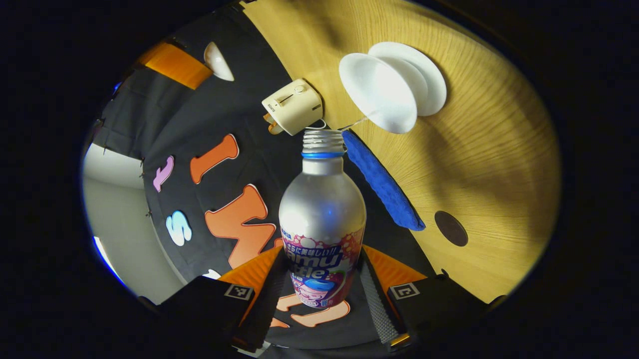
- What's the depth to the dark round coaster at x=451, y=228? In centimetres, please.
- About 20.2 cm
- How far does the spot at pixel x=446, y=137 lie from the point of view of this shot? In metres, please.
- About 0.125 m
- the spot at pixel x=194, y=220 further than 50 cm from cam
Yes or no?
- Yes
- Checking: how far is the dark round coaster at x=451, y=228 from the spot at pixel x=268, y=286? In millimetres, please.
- About 294 mm
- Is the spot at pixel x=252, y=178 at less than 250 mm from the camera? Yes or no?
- No
